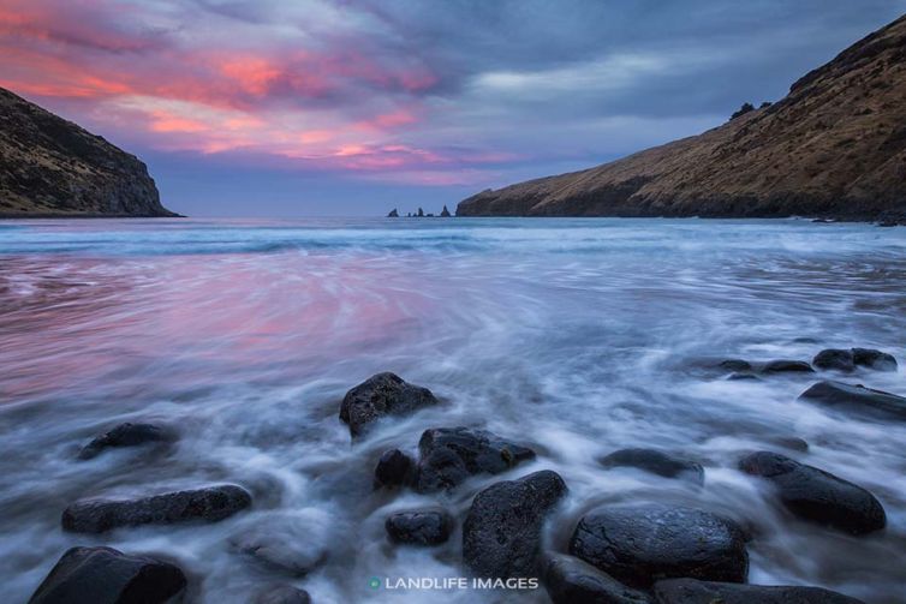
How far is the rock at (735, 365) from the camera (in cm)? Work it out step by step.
Edge pixels: (717, 365), (752, 366)
Actual size: about 31.9 cm
Apparent size = sqrt((752 - 717)^2 + (366 - 365)^2) = 35 px
Focal length: about 530 px
Distance = focal length * actual size / apparent size = 530 * 31.9 / 35 = 483.1 cm
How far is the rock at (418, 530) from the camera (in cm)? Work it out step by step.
Edge pixels: (384, 527), (452, 527)
Actual size: about 30.9 cm
Apparent size = 452 - 384 = 68 px
Distance = focal length * actual size / apparent size = 530 * 30.9 / 68 = 240.8 cm
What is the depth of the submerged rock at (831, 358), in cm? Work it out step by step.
Edge pixels: (812, 360), (855, 363)
Actual size: about 38.8 cm
Apparent size = sqrt((855 - 812)^2 + (363 - 360)^2) = 43 px
Distance = focal length * actual size / apparent size = 530 * 38.8 / 43 = 478.2 cm
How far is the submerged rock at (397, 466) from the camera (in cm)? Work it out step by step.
Edge pixels: (374, 468), (415, 468)
Actual size: about 22.4 cm
Apparent size = 415 - 374 = 41 px
Distance = focal length * actual size / apparent size = 530 * 22.4 / 41 = 289.6 cm
